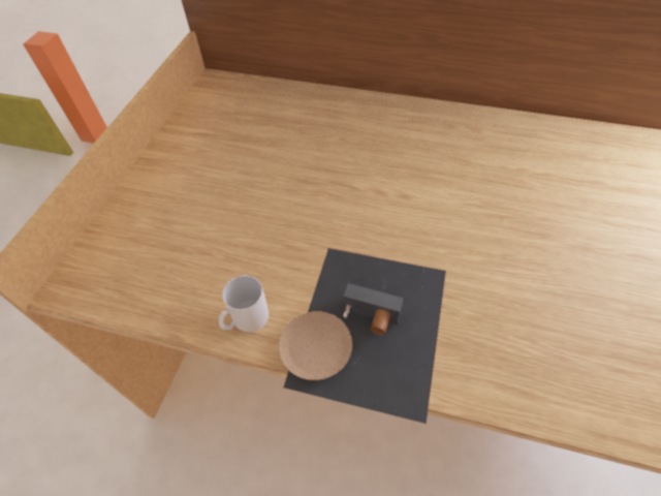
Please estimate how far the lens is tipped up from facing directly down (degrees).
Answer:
36 deg
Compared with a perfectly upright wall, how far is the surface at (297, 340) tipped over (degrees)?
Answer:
90 deg
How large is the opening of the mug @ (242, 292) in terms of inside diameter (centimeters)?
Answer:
9 centimetres
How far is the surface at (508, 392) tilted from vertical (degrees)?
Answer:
90 deg
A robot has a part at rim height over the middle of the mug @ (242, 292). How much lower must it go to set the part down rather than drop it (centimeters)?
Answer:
11 centimetres
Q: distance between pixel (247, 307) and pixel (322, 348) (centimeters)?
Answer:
22 centimetres
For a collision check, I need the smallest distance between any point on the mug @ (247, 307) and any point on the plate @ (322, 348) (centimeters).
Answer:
5 centimetres
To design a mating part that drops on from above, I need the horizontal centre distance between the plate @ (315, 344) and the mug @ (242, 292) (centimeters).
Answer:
18 centimetres
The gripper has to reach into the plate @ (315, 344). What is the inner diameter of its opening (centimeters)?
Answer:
16 centimetres
